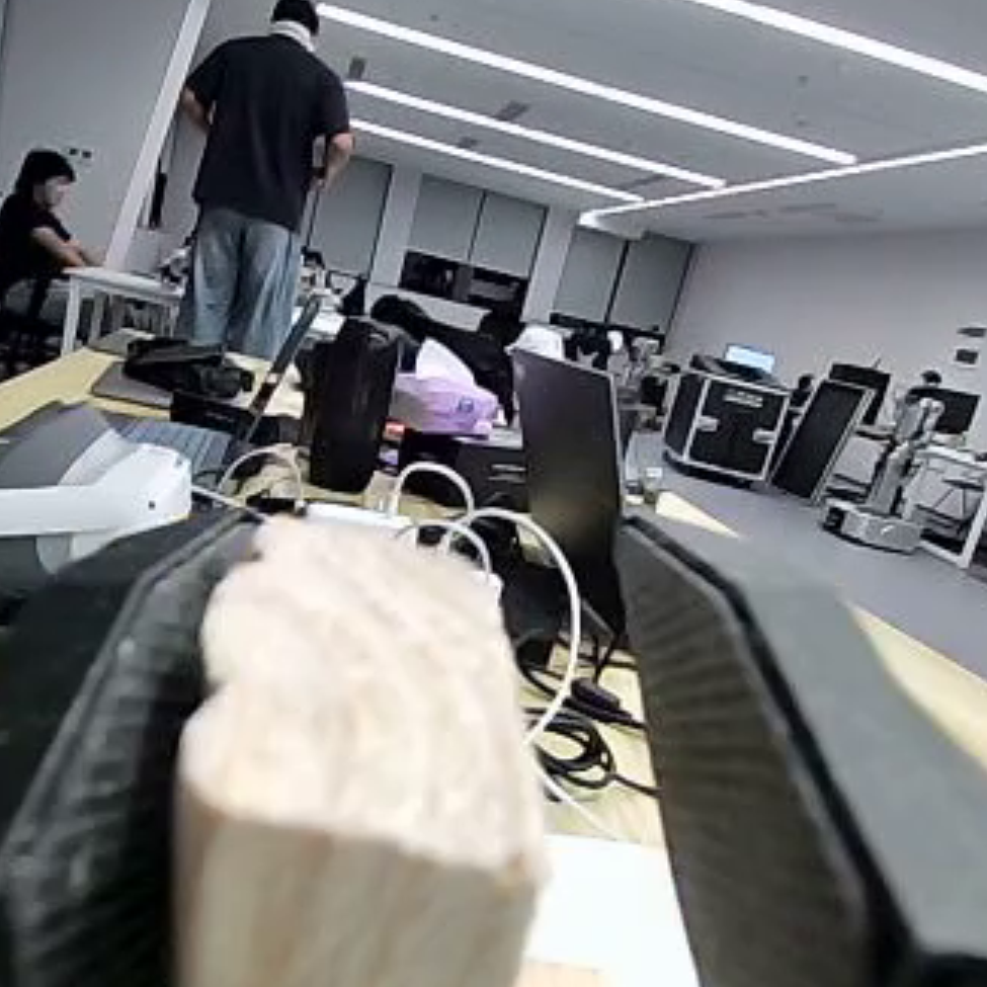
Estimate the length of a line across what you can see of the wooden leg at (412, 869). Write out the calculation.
True span ≈ 2.5 cm
Edges: (174, 868), (544, 871)
Span in the image = sqrt((544 - 174)^2 + (871 - 868)^2) = 370 px
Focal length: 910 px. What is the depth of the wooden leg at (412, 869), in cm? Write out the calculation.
Distance = focal length * true span / span in the image = 910 * 2.5 / 370 = 6.1 cm
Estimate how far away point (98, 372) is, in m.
1.508
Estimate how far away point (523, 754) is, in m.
0.070
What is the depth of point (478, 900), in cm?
6.2
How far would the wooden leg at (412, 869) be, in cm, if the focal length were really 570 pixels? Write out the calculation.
Distance = focal length * true span / span in the image = 570 * 2.5 / 370 = 3.9 cm
